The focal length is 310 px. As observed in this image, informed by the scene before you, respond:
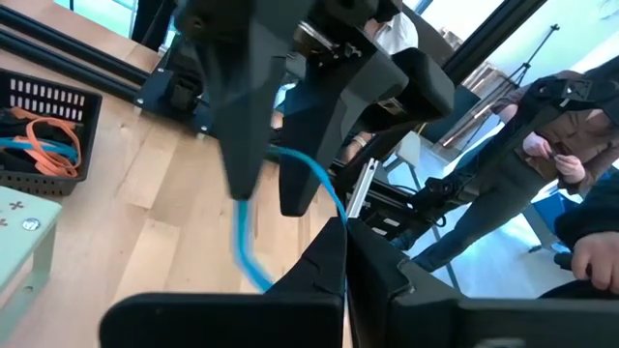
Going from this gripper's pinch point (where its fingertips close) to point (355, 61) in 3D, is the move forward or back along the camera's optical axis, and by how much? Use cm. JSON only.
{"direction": "forward", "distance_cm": 4.3}

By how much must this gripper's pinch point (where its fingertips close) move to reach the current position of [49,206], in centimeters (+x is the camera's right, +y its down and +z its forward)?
(-21.0, 0.3, 12.6)

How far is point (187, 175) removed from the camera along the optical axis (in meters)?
0.497

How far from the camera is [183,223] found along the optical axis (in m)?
0.442

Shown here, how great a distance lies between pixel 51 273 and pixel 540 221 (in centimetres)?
383.3

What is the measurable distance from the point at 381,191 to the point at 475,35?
1.271 feet

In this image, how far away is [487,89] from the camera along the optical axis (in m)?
3.208

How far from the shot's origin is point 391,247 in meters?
0.081

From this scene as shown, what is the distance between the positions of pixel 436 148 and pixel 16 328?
3.655m

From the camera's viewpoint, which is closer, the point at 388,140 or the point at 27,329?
the point at 27,329

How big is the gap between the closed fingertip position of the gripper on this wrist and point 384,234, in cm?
71.9

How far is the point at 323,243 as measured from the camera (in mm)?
84

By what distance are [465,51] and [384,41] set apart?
0.624 metres

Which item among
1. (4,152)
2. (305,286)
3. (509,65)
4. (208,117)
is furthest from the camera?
(509,65)

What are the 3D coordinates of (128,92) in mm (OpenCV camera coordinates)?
(-305, -140, 514)

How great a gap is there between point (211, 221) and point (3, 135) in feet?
0.851

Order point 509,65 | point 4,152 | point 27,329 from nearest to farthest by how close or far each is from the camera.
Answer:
point 27,329, point 4,152, point 509,65

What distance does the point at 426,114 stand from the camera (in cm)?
18.5

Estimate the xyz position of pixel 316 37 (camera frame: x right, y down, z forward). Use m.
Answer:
(0.002, -0.066, 0.148)

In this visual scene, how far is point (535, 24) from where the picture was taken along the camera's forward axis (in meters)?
2.807

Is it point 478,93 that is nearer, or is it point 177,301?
point 177,301

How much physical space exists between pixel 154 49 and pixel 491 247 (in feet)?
10.046

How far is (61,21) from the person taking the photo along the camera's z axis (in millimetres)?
540

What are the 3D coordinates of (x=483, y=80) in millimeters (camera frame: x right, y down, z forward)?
(1742, -982, 3168)

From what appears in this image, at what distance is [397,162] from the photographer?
49.62 inches

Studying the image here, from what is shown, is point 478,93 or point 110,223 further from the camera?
point 478,93

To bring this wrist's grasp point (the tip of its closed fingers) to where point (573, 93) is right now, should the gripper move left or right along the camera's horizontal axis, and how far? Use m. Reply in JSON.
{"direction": "right", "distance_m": 0.454}
